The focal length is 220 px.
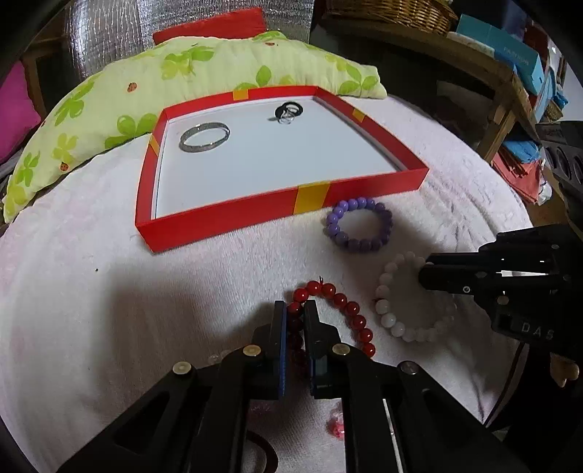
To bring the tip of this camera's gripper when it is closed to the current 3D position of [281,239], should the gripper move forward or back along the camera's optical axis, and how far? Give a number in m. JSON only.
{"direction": "forward", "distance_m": 0.031}

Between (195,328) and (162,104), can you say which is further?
(162,104)

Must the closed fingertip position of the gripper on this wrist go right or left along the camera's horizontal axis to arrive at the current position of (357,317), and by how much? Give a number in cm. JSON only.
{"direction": "right", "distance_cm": 4.0}

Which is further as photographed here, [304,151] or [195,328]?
[304,151]

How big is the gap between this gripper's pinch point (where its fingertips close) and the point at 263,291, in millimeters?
21

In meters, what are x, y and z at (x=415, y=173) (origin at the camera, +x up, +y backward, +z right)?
(0.075, -0.184, 0.121)

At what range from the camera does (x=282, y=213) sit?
16.6cm

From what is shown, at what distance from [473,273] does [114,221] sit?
293 millimetres

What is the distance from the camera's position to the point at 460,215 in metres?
0.20

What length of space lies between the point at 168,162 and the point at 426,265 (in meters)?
0.27

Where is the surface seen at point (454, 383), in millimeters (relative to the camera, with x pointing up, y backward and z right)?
(-96, -106, 117)

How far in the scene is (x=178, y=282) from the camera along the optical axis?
0.14m

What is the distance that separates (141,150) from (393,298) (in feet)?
1.12

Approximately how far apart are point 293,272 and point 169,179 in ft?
0.51

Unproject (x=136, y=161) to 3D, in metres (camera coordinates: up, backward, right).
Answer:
(0.114, -0.221, -0.200)

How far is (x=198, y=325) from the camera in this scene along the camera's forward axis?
0.12 m

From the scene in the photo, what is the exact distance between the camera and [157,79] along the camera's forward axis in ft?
0.75

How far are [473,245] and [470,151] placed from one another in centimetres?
35.8

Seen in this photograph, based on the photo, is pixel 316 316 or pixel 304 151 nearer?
pixel 316 316

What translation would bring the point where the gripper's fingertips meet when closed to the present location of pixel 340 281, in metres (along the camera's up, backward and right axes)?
(0.014, -0.015, 0.033)

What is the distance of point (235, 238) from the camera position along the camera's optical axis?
0.527 feet

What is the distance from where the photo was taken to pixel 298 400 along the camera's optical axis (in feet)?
0.34

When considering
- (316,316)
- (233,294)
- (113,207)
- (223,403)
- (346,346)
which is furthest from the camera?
(113,207)

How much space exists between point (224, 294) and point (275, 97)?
0.34m

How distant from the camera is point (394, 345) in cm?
12.2

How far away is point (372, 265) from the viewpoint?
154 mm

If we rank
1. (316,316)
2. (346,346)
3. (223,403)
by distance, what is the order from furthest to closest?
1. (316,316)
2. (346,346)
3. (223,403)
